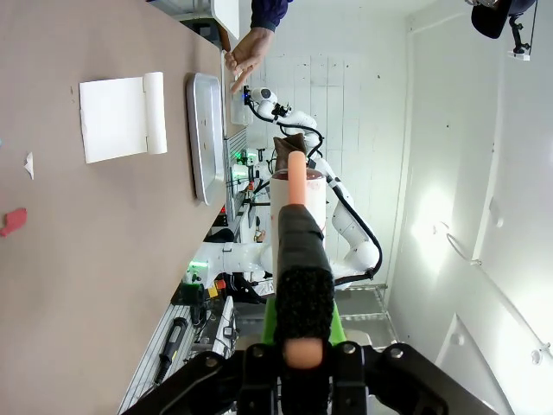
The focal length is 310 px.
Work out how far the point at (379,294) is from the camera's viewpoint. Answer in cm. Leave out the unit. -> 437.1
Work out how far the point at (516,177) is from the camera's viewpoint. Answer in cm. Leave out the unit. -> 172.5
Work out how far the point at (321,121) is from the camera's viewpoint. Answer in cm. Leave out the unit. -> 375.2
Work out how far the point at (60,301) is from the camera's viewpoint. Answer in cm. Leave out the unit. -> 28.2
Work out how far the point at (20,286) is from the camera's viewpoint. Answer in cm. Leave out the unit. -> 22.0
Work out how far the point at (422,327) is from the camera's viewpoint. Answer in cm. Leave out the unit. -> 313.2
